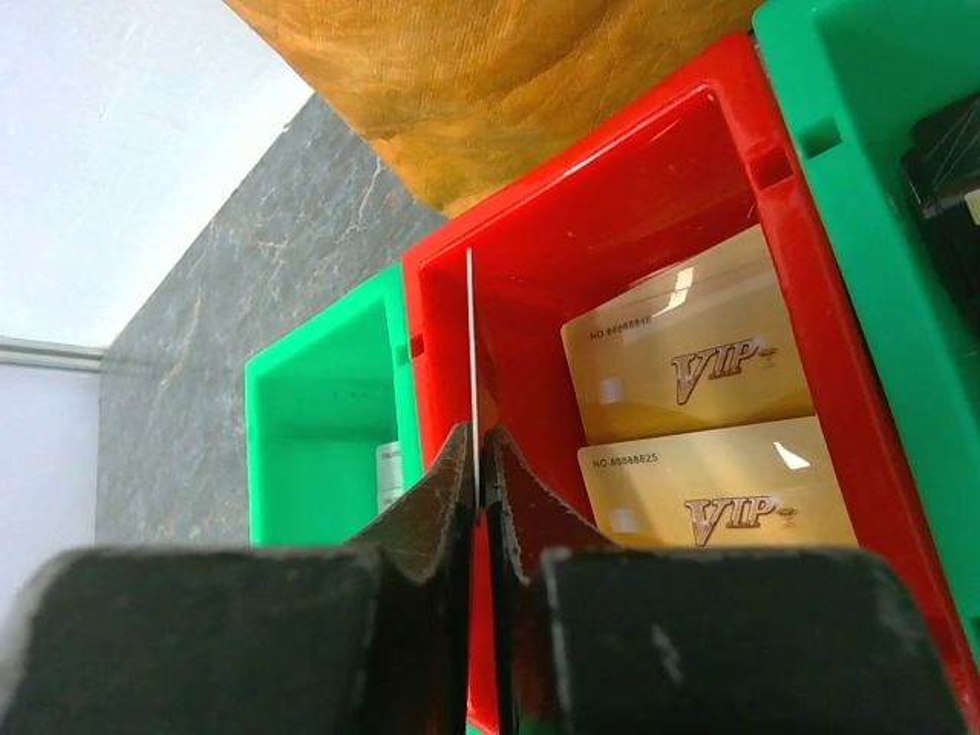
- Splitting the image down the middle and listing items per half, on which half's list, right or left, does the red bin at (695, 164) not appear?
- left
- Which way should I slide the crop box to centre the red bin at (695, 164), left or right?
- right
